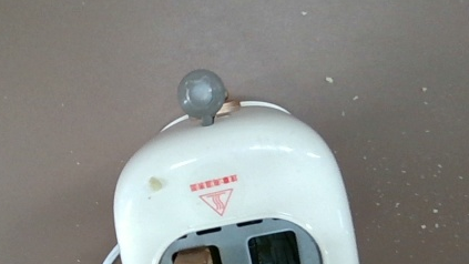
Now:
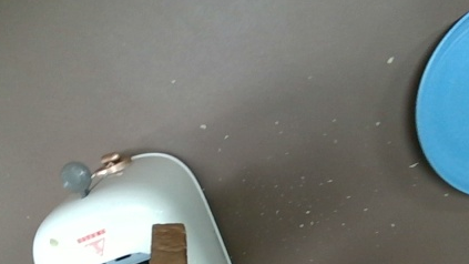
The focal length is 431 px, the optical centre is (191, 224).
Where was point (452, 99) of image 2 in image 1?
out of view
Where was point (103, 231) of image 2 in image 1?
[234, 178]
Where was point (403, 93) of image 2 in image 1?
out of view
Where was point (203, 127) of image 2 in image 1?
[329, 80]
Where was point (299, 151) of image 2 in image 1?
[444, 131]
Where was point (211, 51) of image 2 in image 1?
out of view
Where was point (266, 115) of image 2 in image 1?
[413, 78]
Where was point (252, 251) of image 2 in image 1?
hidden
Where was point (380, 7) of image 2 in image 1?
out of view
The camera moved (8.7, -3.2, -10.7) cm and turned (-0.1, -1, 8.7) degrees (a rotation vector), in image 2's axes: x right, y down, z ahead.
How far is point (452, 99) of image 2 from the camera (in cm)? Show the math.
Match in image 1: out of view, so can't triangulate
Depth ≈ 42.4 cm
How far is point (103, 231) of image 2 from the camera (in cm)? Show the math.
Match in image 1: (234, 178)
Lens distortion: small
With the camera's turn undone = (234, 178) rotated by (0.1, 1, -8.7) degrees = (234, 171)
Parallax in x = 234 - 103 = 131 px
Pixels from centre = 234 - 191 = 43 px
Depth = (focal length · move right - pixels from centre · move ahead) / parallax = (431 · 8.7 - 43 · (-10.7)) / 131 = (3749.7 - (-460.1)) / 131 = 4209.8 / 131 = 32.1 cm
